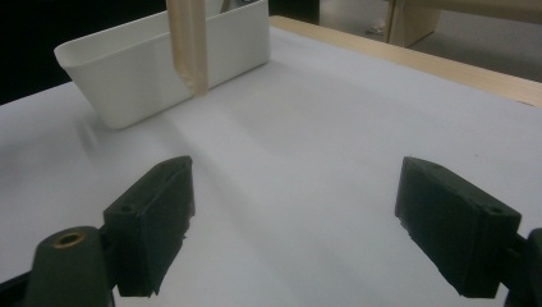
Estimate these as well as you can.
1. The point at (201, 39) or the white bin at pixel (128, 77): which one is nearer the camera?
point at (201, 39)
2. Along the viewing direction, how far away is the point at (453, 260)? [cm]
7.2
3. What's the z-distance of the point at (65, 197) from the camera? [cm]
28.3
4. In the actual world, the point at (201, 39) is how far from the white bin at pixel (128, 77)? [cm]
15.6
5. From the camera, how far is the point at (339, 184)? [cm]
25.4
